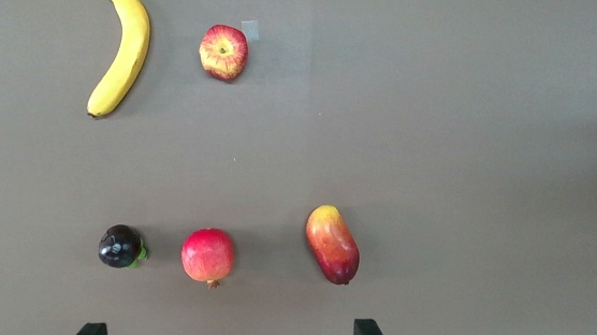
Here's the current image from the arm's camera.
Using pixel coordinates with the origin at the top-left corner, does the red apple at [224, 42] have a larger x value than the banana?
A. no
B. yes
B
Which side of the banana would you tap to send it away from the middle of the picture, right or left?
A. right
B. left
A
